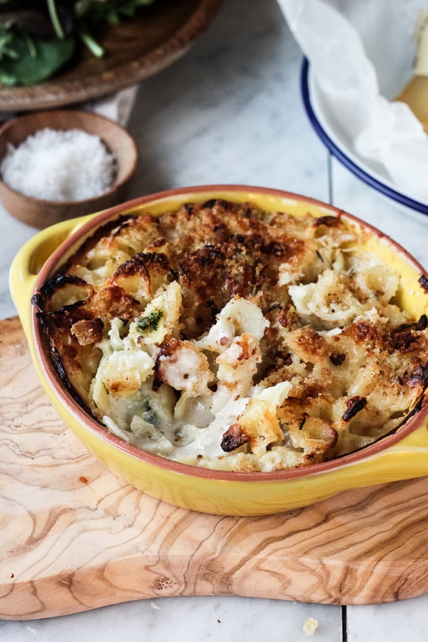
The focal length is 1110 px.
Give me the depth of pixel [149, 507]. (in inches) Estimated at 22.2 in.
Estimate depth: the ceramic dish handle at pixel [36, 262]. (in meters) Looks like 0.603 m.
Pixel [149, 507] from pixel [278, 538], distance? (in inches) Roughly 2.6 in.
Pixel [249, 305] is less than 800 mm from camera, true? yep
